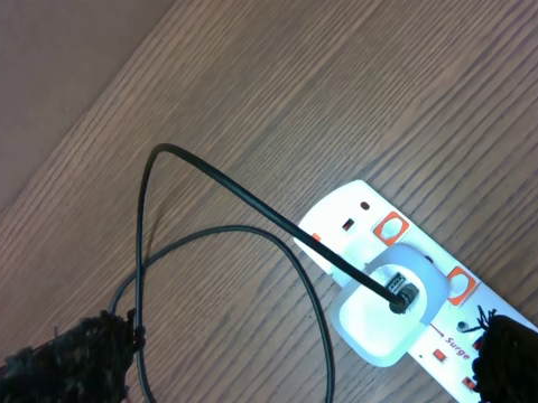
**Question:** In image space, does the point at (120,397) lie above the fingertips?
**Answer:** no

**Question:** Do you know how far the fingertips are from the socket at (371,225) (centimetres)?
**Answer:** 15.9

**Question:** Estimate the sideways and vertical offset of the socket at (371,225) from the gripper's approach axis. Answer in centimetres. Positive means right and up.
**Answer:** [4.1, -4.7]

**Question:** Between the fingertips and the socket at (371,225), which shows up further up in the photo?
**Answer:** the socket at (371,225)

